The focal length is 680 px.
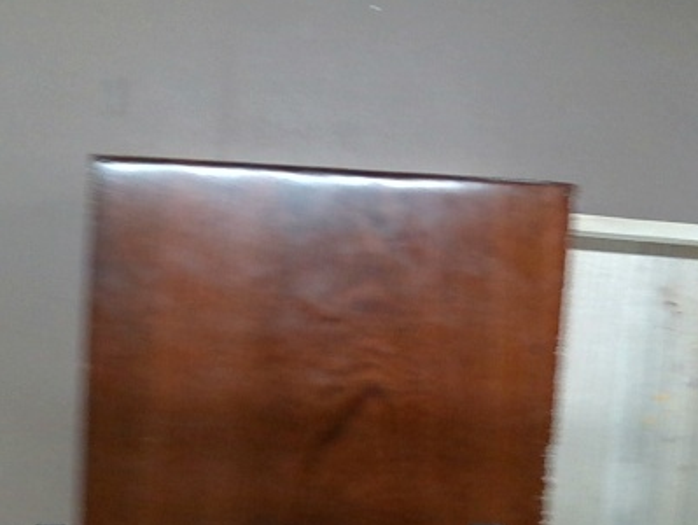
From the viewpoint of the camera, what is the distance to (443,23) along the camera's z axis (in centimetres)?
57.0

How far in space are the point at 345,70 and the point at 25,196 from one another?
289 millimetres

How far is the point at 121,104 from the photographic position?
0.560 meters

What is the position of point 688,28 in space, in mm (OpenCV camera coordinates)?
(278, -192, 579)

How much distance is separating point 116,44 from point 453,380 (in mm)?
399

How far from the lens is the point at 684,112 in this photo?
22.83 inches

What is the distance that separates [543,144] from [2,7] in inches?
18.23

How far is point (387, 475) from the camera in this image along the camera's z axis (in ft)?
1.191

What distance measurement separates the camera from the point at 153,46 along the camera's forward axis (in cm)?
56.0

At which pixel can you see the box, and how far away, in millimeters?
[324, 424], 361 millimeters

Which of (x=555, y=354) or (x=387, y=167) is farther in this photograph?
(x=387, y=167)

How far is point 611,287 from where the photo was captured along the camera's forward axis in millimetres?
460

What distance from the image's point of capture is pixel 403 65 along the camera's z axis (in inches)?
22.42

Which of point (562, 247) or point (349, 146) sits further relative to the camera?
point (349, 146)

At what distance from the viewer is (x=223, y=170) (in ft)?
1.177

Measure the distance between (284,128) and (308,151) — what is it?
0.028 meters

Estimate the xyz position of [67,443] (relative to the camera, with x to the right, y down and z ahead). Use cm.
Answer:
(-24.3, 15.6, 56.5)
